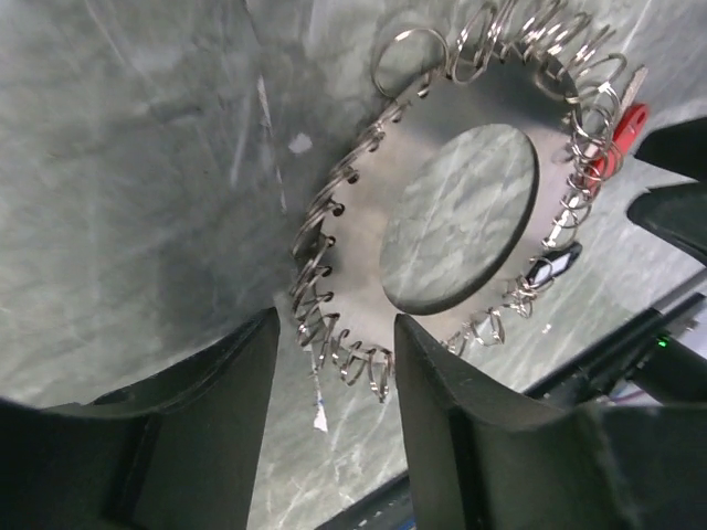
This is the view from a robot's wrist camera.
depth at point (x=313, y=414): 8.0 inches.
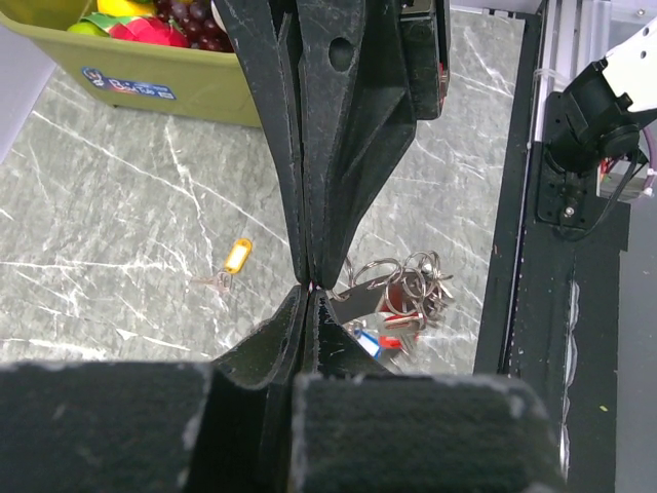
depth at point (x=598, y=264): 19.1 inches.
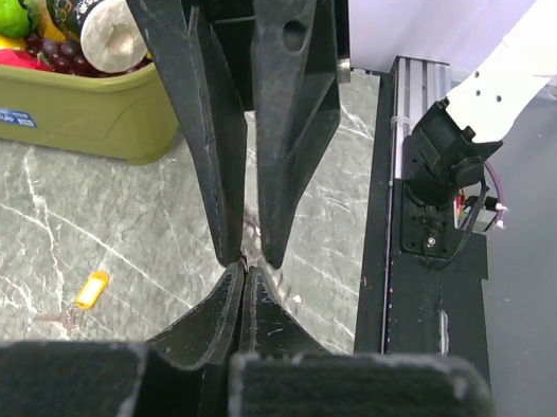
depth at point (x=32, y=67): 20.5 inches.
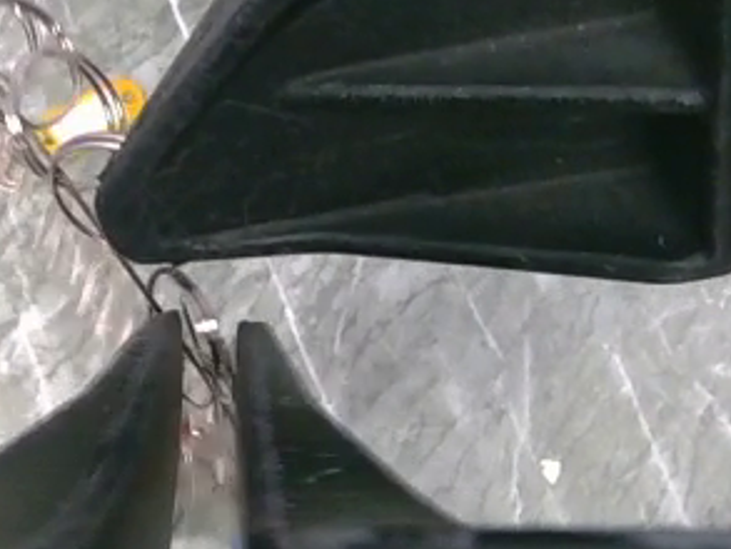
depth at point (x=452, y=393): 16.5 inches.
